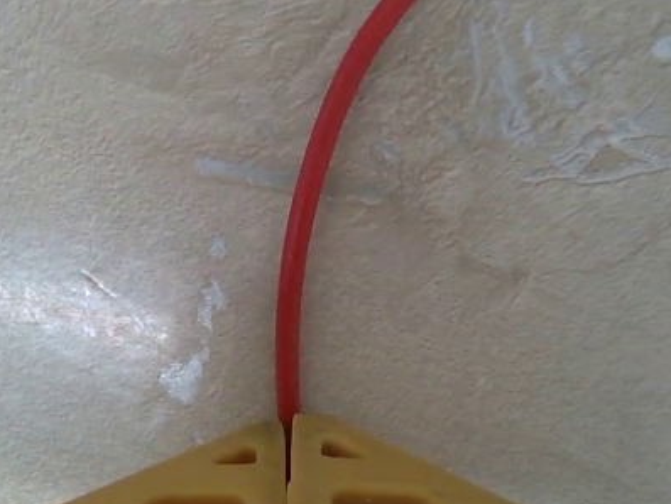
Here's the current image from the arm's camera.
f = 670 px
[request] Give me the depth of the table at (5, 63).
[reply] around 8.2 cm
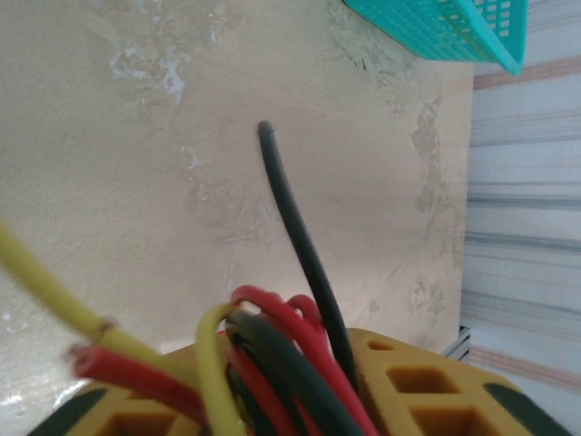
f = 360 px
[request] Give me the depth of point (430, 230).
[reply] around 50.4 cm
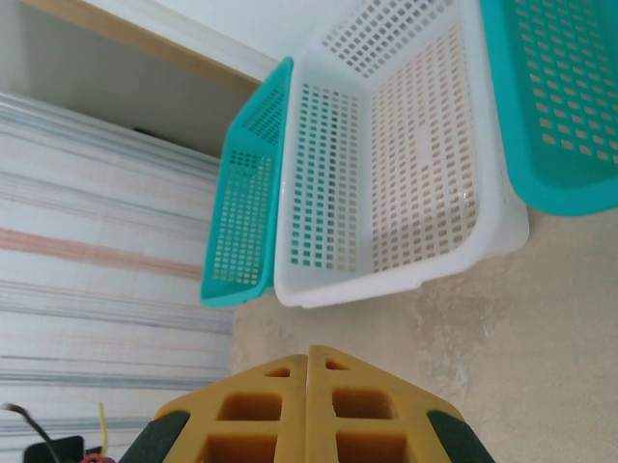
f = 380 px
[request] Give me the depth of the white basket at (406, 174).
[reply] around 42.1 cm
